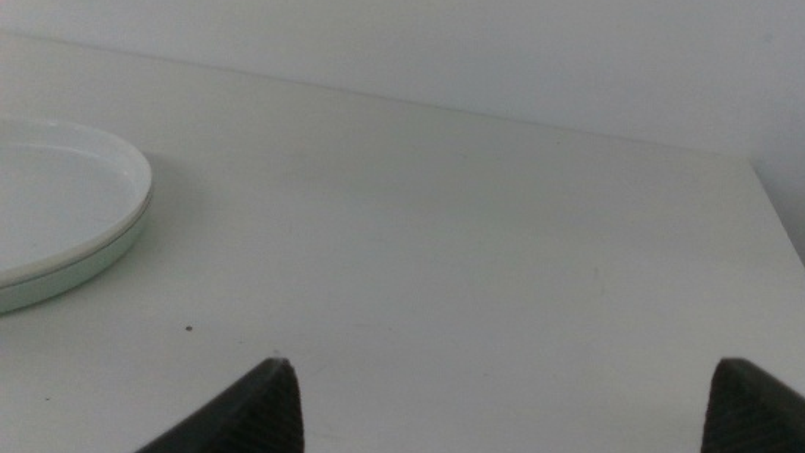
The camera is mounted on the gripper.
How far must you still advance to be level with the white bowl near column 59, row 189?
Something like 11.8 in.
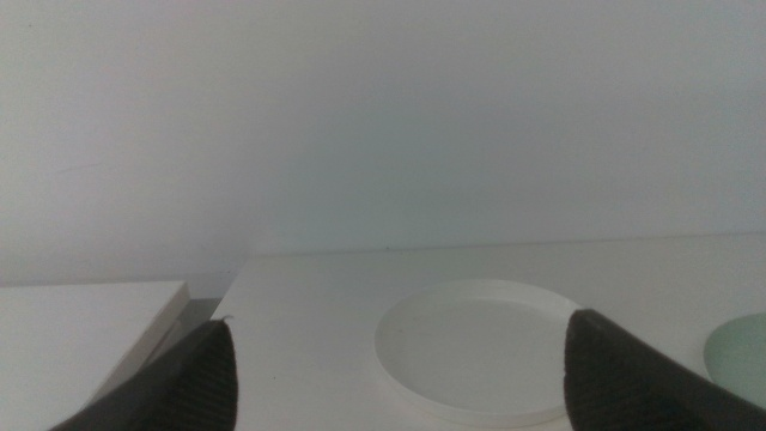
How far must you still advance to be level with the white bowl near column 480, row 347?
Something like 11.0 in.
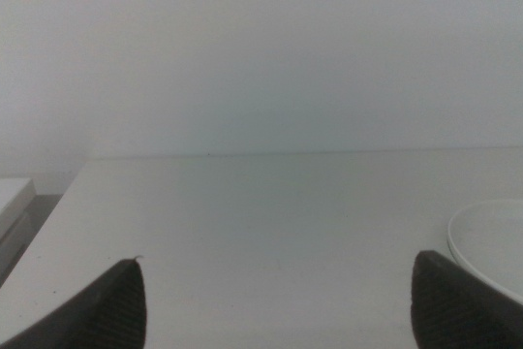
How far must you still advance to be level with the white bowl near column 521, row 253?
Something like 10.1 in.
